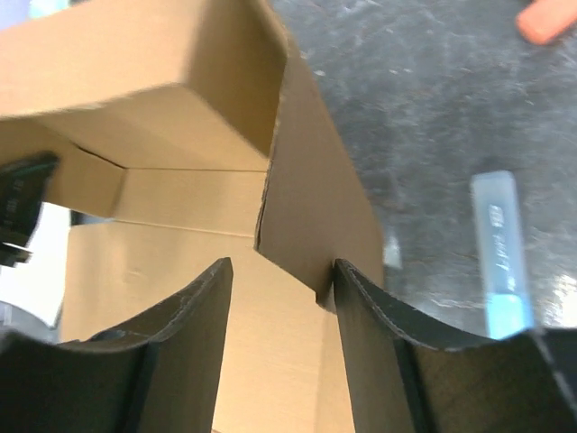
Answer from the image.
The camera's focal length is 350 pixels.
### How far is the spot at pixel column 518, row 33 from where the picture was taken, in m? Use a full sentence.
Relative to the camera, the spot at pixel column 518, row 33 sits at a depth of 0.220 m.

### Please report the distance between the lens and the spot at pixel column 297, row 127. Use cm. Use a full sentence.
From where the picture was taken, the spot at pixel column 297, row 127 is about 13.3 cm away.

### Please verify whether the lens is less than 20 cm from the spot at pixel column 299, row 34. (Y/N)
N

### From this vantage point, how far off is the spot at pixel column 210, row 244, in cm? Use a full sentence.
The spot at pixel column 210, row 244 lies at roughly 33.0 cm from the camera.

